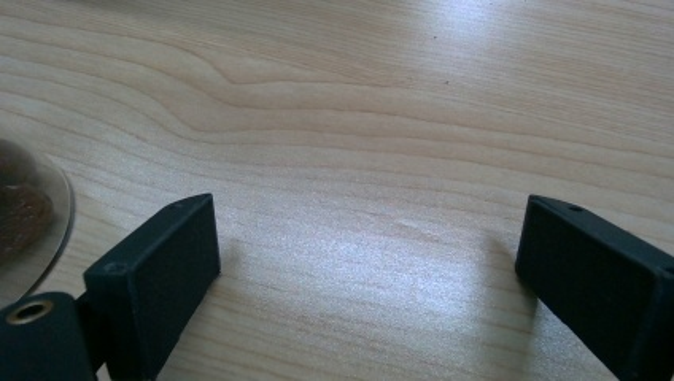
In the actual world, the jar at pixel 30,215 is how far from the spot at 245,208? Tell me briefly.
Approximately 5.9 cm.
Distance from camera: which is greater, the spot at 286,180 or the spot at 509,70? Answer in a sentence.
That's the spot at 509,70.
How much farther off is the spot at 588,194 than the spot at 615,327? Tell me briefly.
Looks like 5.0 cm.
